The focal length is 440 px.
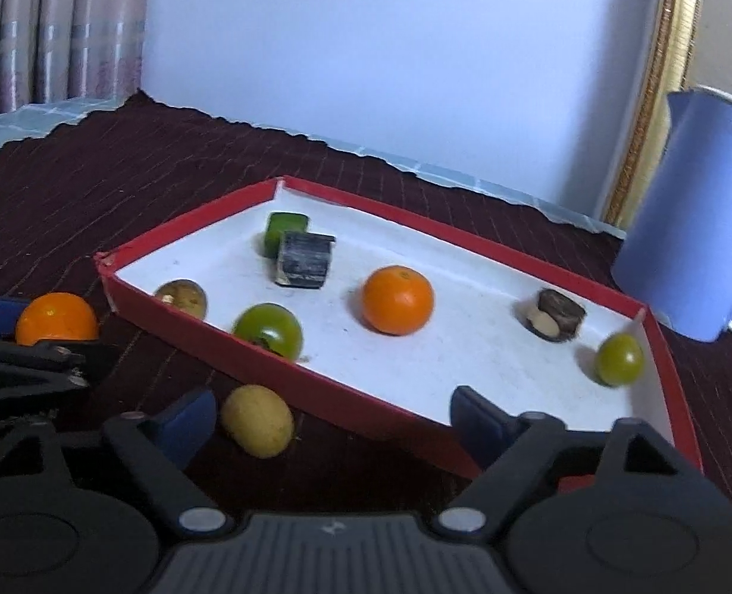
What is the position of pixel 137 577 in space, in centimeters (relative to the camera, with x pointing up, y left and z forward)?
(-3.5, 2.7, 4.1)

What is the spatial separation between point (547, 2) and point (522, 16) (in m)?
0.06

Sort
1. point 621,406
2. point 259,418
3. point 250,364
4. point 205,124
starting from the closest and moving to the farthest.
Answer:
point 259,418
point 250,364
point 621,406
point 205,124

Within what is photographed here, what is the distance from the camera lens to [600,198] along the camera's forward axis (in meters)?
0.75

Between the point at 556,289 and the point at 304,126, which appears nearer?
the point at 556,289

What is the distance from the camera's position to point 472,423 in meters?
0.12

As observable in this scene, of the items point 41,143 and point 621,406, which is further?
point 41,143

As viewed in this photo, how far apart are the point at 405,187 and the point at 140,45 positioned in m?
1.01

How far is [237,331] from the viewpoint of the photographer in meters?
0.20

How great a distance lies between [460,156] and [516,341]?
66.1 cm

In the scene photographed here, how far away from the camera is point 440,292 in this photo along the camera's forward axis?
0.31 meters

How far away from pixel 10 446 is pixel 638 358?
29.8cm

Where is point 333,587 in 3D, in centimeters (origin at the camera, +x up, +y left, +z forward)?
(-3.5, 0.3, 4.5)

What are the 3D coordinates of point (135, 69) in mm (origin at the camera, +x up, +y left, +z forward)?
(648, 643, 1014)

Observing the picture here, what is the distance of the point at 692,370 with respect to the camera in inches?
11.51

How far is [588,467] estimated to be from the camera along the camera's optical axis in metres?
0.08

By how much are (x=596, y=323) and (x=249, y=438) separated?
0.27m

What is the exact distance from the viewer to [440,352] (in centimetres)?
25.1

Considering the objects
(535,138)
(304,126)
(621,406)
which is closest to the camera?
(621,406)

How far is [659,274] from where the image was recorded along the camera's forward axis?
0.36 meters

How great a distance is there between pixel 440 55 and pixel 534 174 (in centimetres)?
29.8

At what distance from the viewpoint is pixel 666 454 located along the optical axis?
0.224 ft

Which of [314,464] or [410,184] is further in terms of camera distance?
[410,184]
